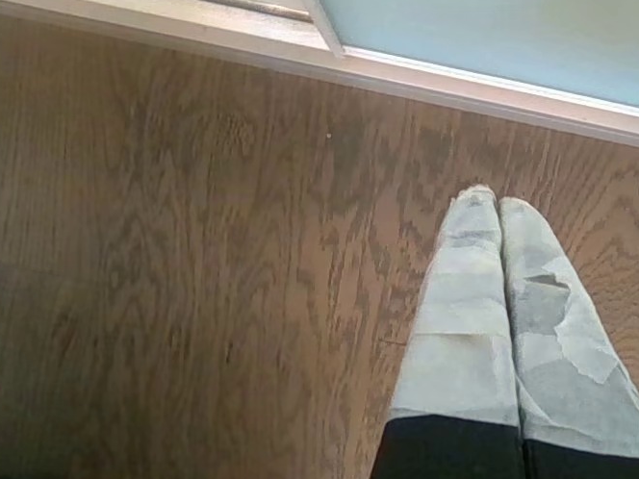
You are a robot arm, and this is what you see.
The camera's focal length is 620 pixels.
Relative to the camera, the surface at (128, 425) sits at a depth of 58.8 centimetres.
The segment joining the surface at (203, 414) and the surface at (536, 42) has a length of 41.8 centimetres.
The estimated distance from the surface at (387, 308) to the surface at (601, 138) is 23.8 centimetres.
